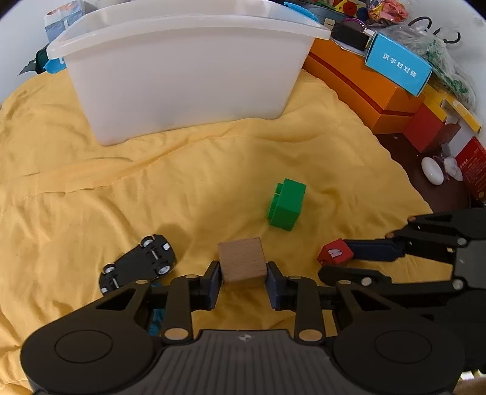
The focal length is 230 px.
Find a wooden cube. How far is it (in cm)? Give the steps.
Position in the image: (241, 261)
Edge pixels: (220, 265), (264, 258)
Size in the image = √((264 − 220)² + (265 − 258)²) = 45 px
Physical size ≈ 2.7 cm
Distance = focal length × physical size ÷ size in the image = 230 × 2.7 ÷ 45 = 13.8 cm
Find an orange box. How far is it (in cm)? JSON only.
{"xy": [358, 87], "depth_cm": 28.8}
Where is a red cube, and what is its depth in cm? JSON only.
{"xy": [333, 254], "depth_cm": 15.9}
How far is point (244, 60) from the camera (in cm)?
17.8
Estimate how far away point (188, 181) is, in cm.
19.3
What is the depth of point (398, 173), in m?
0.239
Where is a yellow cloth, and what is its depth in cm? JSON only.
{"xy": [76, 188], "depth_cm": 17.0}
